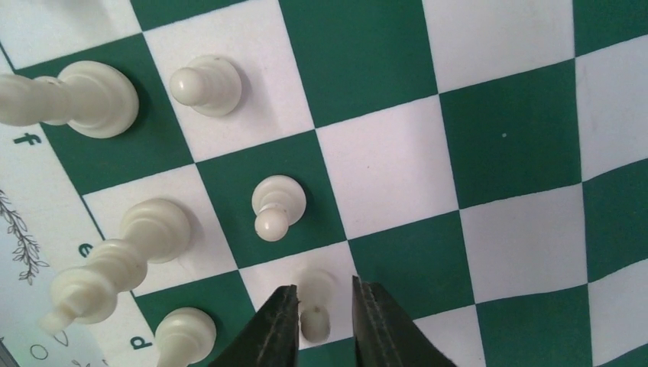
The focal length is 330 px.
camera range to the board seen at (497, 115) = 0.096m
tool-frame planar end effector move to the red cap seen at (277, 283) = not in the image
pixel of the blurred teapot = not in this picture
